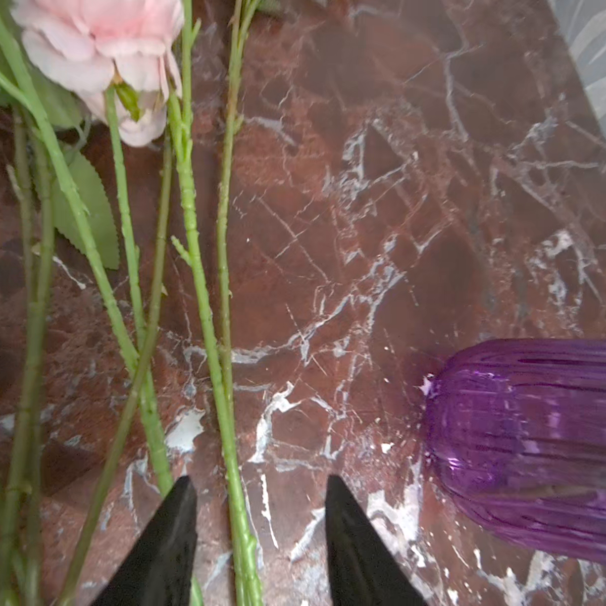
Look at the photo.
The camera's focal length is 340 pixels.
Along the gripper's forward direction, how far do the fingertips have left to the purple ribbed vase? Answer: 4.0 cm
